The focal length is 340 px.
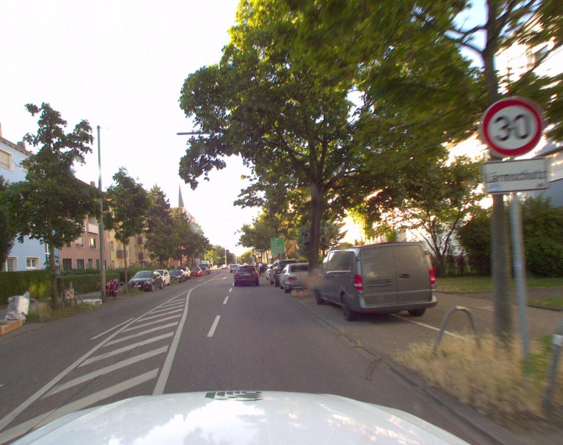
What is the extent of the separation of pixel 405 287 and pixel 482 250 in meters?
11.6

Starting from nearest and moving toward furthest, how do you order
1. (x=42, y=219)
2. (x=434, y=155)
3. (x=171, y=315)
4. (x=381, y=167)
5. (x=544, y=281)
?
(x=434, y=155), (x=381, y=167), (x=171, y=315), (x=42, y=219), (x=544, y=281)

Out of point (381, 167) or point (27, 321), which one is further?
point (27, 321)

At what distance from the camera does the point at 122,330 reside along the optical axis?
786 centimetres

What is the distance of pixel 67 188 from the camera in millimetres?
12219

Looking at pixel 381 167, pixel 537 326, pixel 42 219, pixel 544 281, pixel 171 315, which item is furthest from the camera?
pixel 544 281

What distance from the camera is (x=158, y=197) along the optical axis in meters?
58.1

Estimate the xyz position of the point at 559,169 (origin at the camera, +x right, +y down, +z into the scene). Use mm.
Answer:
(12444, -2248, 18231)

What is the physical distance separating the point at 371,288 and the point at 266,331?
2576 mm

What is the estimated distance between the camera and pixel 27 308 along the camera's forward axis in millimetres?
10080

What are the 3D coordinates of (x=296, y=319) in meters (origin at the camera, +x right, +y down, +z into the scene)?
(0.35, 2.56, 9.12)

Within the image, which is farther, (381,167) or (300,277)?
(300,277)

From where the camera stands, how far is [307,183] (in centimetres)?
1710

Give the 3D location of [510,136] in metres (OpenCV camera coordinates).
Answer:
(2.25, -0.82, 3.97)

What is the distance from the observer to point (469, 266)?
20476 mm

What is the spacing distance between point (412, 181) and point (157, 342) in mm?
9399

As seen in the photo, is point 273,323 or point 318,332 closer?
point 318,332

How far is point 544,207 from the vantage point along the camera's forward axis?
16.6 metres

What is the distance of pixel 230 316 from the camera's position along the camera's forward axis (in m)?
9.52

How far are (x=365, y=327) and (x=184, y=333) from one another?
400cm

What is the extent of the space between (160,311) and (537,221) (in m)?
15.8

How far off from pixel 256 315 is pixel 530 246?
1231cm

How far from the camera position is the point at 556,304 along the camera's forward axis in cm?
913
